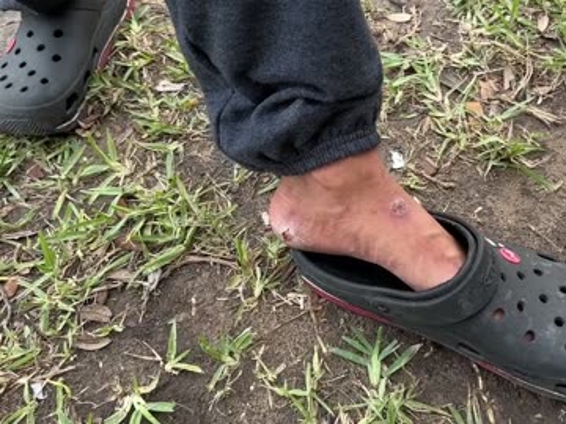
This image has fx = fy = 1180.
Input: Checking: how far is the black croc shoe at pixel (489, 311) from my camera right now (centimeters)?
Output: ~95.0 centimetres
